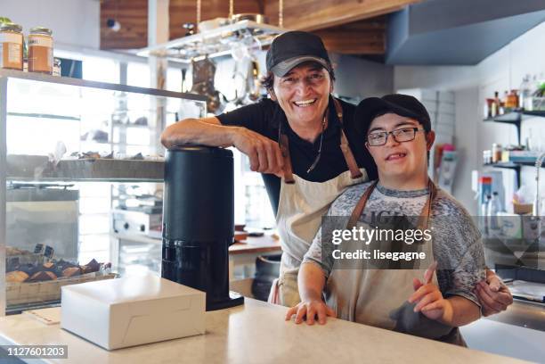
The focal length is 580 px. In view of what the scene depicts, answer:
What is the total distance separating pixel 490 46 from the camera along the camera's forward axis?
18.1 feet

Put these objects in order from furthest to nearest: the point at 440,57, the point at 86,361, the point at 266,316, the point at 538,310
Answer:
the point at 440,57
the point at 538,310
the point at 266,316
the point at 86,361

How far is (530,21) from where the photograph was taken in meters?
4.51

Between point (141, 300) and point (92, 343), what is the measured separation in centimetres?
14

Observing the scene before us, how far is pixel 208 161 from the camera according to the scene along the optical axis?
155 centimetres

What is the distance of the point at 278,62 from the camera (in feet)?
6.29

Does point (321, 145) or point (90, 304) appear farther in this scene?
point (321, 145)

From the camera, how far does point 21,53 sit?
5.32 ft

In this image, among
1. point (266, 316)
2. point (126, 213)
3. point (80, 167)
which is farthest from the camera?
point (126, 213)

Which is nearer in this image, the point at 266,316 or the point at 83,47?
the point at 266,316

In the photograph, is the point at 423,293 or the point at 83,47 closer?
the point at 423,293

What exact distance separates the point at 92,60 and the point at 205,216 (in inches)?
216

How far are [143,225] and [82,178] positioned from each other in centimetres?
197

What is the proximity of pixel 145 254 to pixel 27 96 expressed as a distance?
243 cm

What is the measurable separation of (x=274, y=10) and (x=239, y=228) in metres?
2.30

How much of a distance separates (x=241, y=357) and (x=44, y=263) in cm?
77

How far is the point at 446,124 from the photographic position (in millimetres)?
6676

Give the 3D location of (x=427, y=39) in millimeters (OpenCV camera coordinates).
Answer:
(1363, -1246, 5125)

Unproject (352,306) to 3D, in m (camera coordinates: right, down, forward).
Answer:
(0.24, 0.38, 1.77)

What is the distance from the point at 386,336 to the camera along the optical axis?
1.32 metres

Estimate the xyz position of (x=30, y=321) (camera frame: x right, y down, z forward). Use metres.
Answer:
(-0.59, 0.34, 1.43)

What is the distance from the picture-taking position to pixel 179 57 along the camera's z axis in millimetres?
4660

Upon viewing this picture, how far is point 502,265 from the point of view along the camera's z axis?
7.73ft
